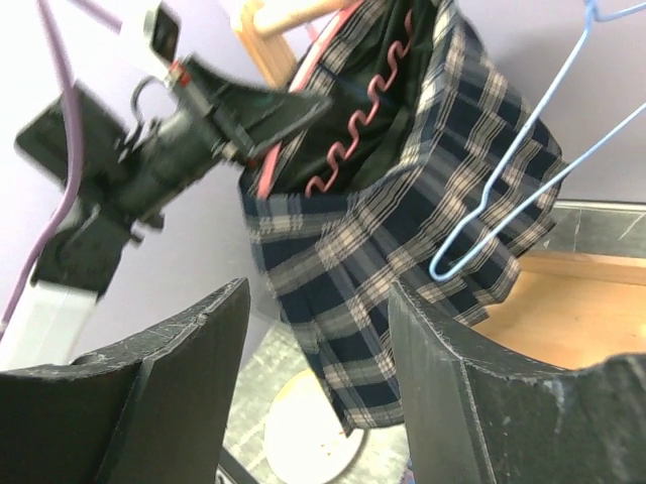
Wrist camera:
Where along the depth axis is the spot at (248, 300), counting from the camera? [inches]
5.9 in.

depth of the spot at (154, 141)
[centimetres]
34.0 cm.

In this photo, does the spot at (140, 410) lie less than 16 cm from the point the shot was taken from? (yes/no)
Yes.

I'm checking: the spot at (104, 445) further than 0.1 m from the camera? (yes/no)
No.

